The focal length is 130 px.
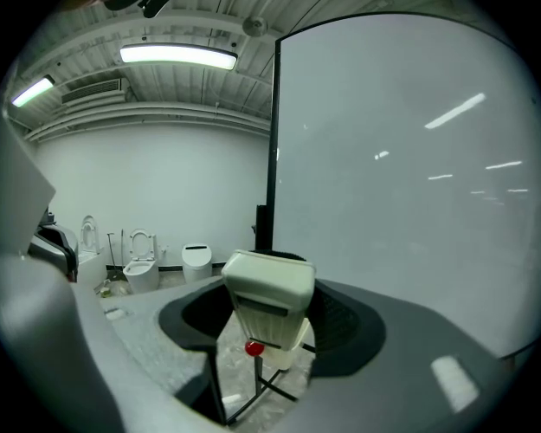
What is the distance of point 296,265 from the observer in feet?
0.22

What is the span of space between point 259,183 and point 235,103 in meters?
1.50

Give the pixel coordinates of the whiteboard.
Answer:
[400, 167]

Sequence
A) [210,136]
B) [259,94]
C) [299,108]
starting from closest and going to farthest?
[299,108], [259,94], [210,136]

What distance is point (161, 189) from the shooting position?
1.67 meters

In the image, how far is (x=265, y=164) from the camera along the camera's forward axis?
2500 millimetres

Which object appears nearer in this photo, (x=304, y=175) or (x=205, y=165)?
(x=304, y=175)

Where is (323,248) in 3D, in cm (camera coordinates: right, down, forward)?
(8.8, 5.5, 20.7)

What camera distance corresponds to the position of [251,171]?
236.8 centimetres

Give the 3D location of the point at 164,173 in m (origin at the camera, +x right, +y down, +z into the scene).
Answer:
(-1.667, -0.669, 1.669)

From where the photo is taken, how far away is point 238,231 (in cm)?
232.8

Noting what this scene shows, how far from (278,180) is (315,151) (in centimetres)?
8.9

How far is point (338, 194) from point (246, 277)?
0.18m

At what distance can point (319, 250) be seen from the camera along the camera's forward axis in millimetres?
210

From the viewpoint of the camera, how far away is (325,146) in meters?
0.20

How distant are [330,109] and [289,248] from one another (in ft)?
0.89

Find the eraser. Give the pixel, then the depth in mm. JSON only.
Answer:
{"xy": [267, 291], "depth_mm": 62}

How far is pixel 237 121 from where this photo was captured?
6.020 feet

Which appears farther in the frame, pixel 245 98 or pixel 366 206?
pixel 245 98
